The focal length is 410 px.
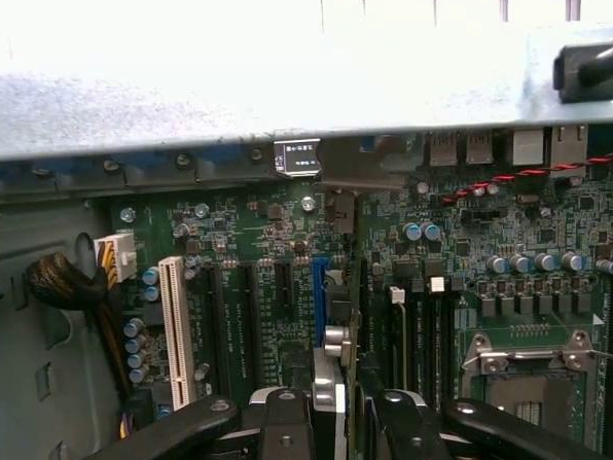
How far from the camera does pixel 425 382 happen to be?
0.230 m

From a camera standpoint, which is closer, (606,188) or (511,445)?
(511,445)

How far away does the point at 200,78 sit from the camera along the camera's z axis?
0.069 meters

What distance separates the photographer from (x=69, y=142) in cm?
7.1

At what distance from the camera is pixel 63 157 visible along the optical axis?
0.073 metres

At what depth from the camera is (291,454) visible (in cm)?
7.8

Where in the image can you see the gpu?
(335, 350)

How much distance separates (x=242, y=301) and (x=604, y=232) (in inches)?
7.98

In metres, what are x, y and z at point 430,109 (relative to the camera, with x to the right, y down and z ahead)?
(0.021, -0.021, 0.070)

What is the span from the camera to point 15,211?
161 mm

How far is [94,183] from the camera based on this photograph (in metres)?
0.112

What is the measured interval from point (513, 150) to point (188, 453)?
18.2cm

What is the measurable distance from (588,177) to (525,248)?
1.97 inches

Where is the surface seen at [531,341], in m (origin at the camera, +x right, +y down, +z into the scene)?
(0.128, 0.063, 0.228)

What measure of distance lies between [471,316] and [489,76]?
185mm

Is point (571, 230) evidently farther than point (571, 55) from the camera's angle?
Yes

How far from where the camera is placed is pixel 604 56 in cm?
6.5

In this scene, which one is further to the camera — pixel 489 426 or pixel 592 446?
pixel 592 446
